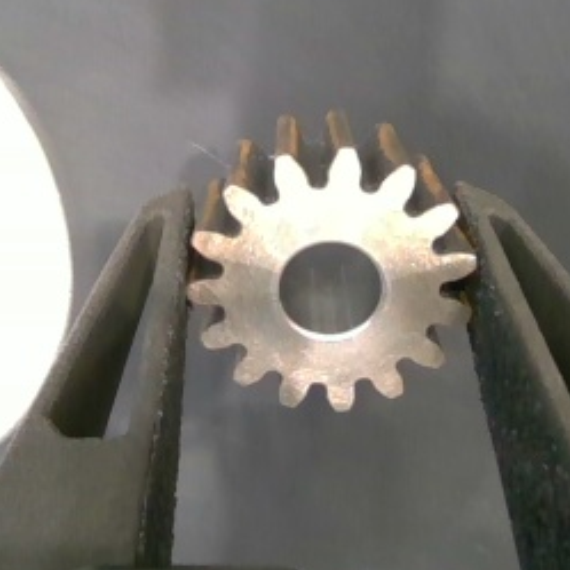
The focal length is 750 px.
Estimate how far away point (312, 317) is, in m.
0.113
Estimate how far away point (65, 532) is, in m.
0.066
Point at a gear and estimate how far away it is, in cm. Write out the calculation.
Position in the image: (335, 211)
Edge pixels: (194, 247), (465, 274)
Apparent size = sqrt((465 - 194)**2 + (274 - 247)**2) = 272 px
Actual size ~ 3.8 cm
Distance = focal length * actual size / apparent size = 750 * 3.8 / 272 = 10.5 cm
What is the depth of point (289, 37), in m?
0.157
